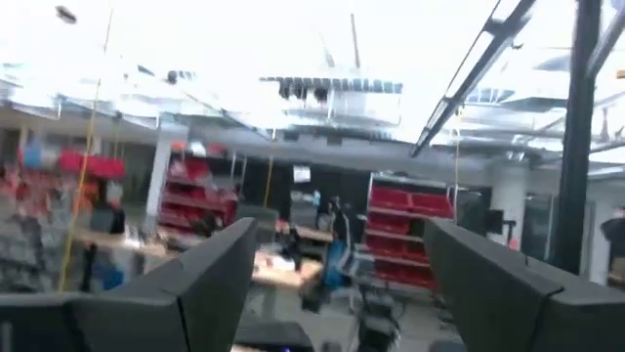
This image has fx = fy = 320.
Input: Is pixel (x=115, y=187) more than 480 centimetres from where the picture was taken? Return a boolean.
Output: false
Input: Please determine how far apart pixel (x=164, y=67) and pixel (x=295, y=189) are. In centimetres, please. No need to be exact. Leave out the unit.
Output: 247
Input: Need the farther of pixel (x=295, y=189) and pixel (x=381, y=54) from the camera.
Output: pixel (x=295, y=189)
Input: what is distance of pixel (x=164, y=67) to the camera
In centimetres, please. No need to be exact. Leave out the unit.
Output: 419
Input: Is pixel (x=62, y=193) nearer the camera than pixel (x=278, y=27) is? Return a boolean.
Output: true
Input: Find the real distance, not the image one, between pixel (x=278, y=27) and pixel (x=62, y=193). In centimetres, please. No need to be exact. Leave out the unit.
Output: 251
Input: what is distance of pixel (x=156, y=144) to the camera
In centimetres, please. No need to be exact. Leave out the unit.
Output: 496
